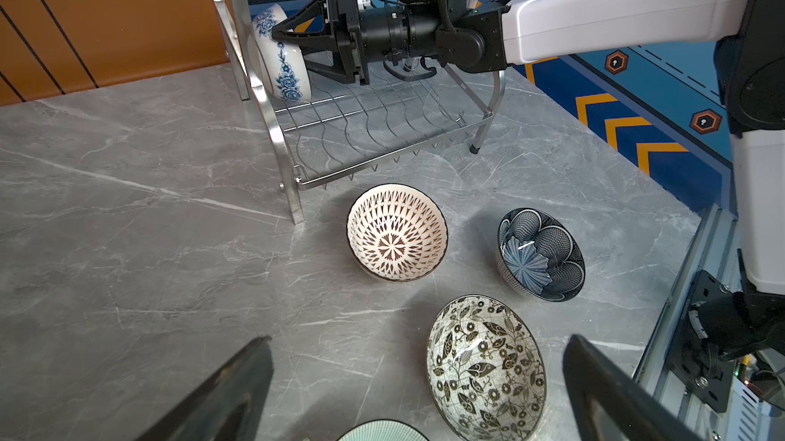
1. To put the floral bowl at x=484, y=359 where the dish rack at x=356, y=126 is, should it go right or left in the photo?
Left.
2. Considering the pale mint green bowl at x=380, y=437 and the lattice bowl at x=398, y=225, which is closer to the gripper's fingertip position?
The pale mint green bowl.
3. Going by the picture alone, is the floral bowl at x=484, y=359 up or down from the lattice bowl at x=398, y=225? One word.
Down.
